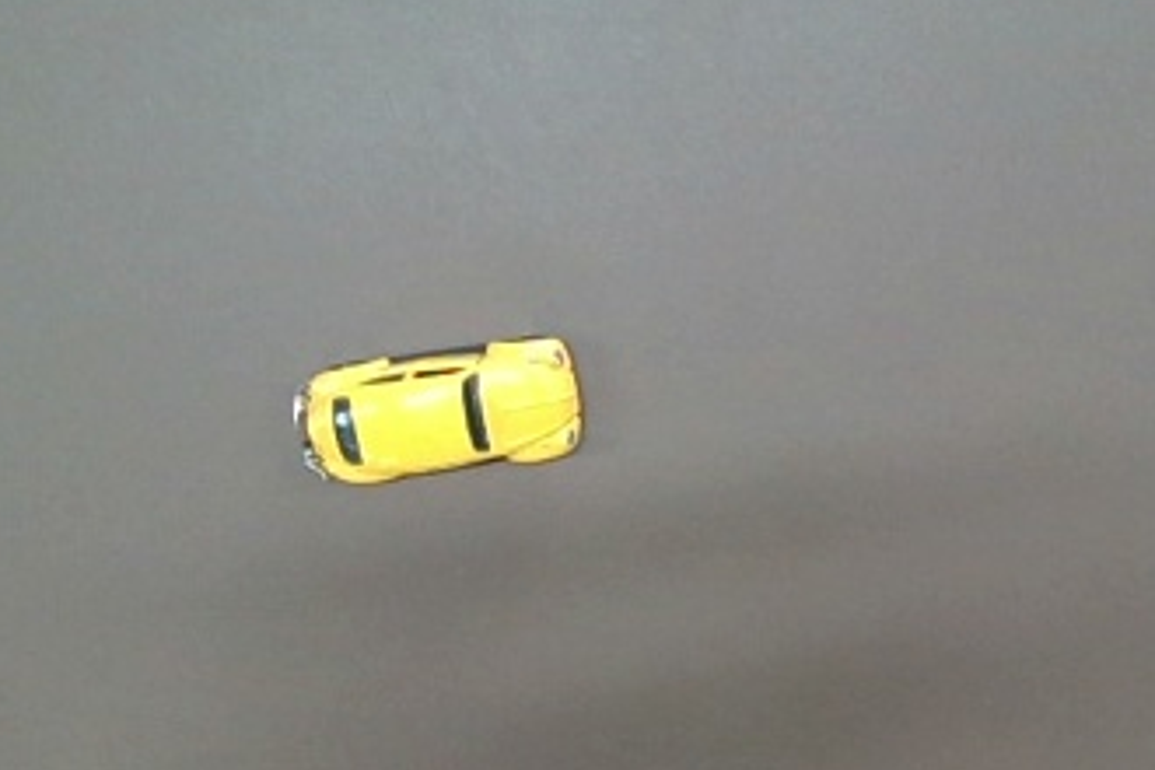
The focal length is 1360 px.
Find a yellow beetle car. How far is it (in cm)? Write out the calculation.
Position in the image: (425, 411)
Opposite edges: (300, 429), (578, 393)
Apparent size = √((578 - 300)² + (429 - 393)²) = 280 px
Actual size ≈ 10.9 cm
Distance from the camera = focal length × actual size / apparent size = 1360 × 10.9 / 280 = 52.9 cm
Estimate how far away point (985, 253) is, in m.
0.533
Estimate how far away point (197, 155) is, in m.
0.512
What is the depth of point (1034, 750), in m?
0.592
